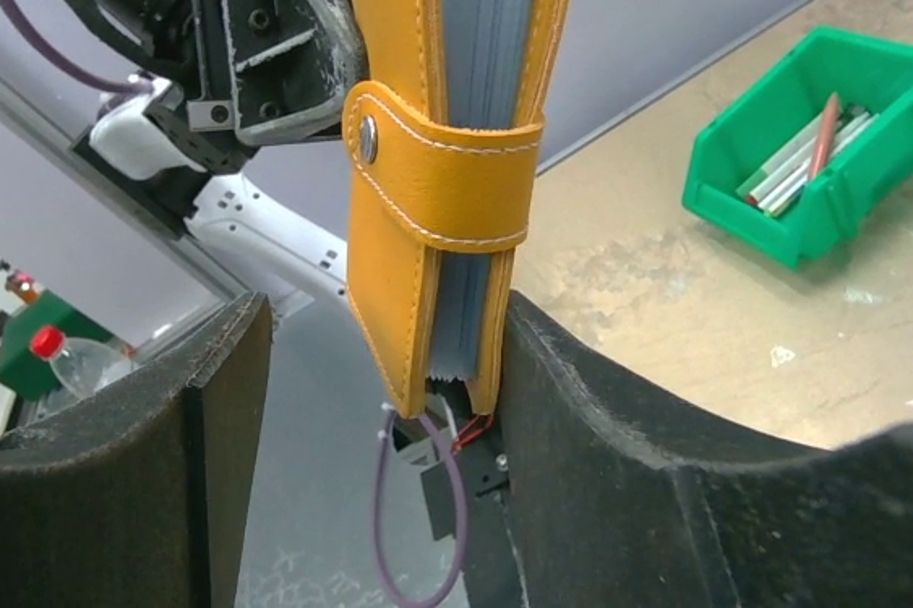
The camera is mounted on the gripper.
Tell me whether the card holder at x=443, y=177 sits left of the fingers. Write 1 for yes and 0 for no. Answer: 0
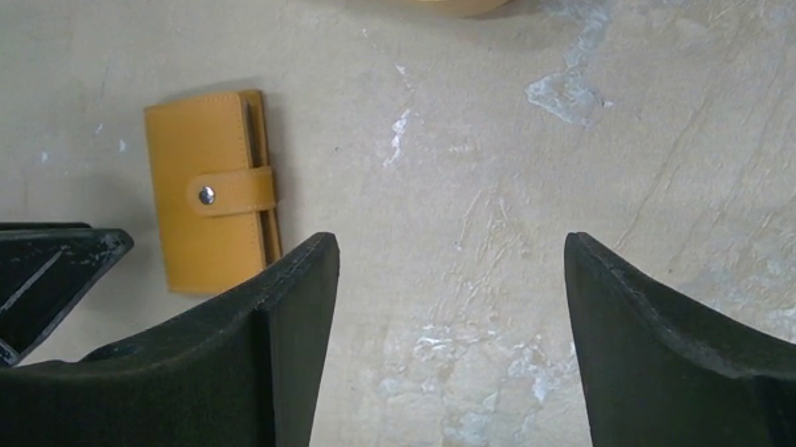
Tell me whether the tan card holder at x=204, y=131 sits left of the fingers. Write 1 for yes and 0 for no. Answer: 1
